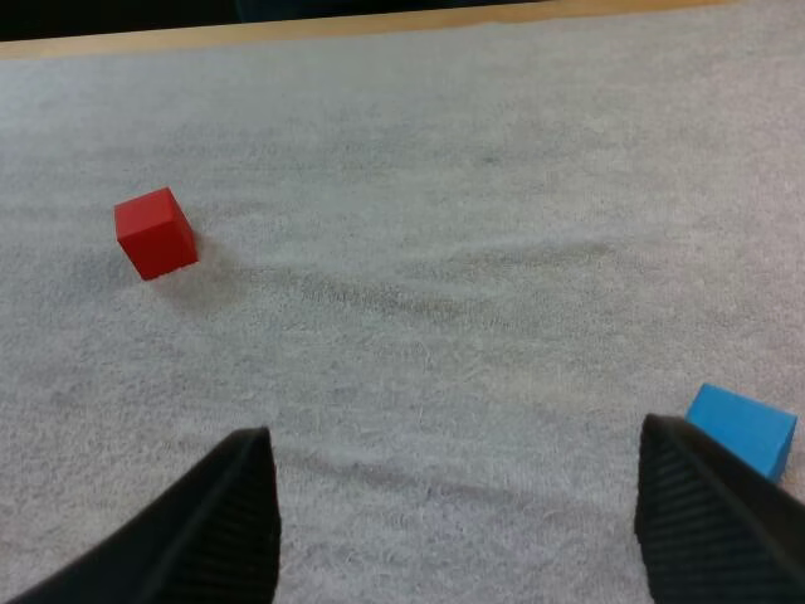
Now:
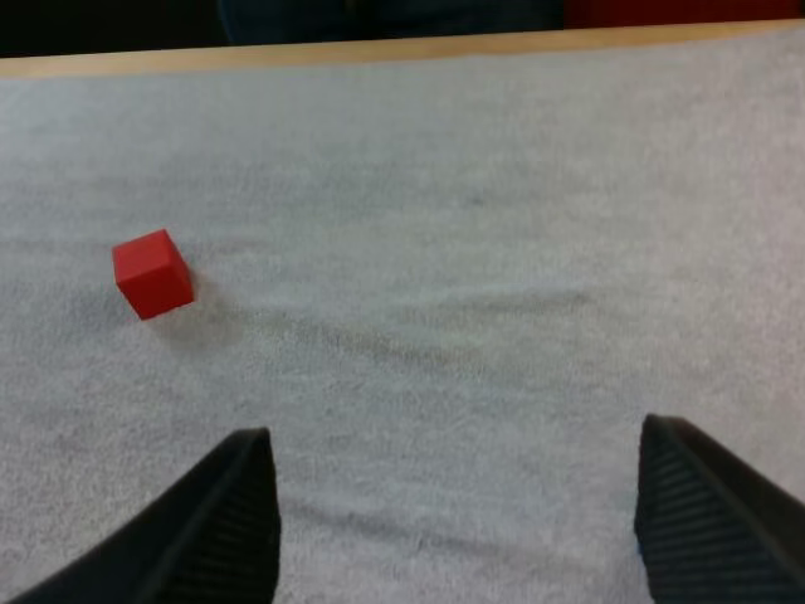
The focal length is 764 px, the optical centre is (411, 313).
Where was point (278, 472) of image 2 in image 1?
[281, 424]
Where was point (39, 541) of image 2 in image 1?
[31, 496]
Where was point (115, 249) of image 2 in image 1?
[116, 208]
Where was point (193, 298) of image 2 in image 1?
[196, 259]
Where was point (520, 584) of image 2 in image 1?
[535, 532]
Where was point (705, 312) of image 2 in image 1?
[730, 259]
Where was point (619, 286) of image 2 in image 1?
[639, 236]
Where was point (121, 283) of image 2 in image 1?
[122, 240]
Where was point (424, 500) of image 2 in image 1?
[433, 449]
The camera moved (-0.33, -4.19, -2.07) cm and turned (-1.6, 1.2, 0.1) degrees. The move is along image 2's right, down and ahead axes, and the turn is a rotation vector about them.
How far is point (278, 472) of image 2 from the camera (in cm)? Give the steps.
Same point in image 1: (281, 424)
Lens distortion: small
With the camera's turn undone = (281, 424) rotated by (1.6, -1.2, -0.1) degrees = (265, 403)
Disparity in y = 403 - 472 = -69 px
Pixels from centre = 403 - 313 = 90 px
Depth = (focal length * move down - pixels from centre * move ahead) / disparity = (764 * (-4.19) - 90 * (-2.07)) / (-69) = (-3201.16 - (-186.3)) / (-69) = -3014.86 / (-69) = 43.7 cm
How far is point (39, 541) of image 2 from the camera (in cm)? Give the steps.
Same point in image 1: (31, 496)
Lens distortion: small
With the camera's turn undone = (31, 496) rotated by (1.6, -1.2, -0.1) degrees = (14, 476)
Disparity in y = 476 - 541 = -65 px
Pixels from centre = 476 - 313 = 163 px
Depth = (focal length * move down - pixels from centre * move ahead) / disparity = (764 * (-4.19) - 163 * (-2.07)) / (-65) = (-3201.16 - (-337.41)) / (-65) = -2863.75 / (-65) = 44.1 cm
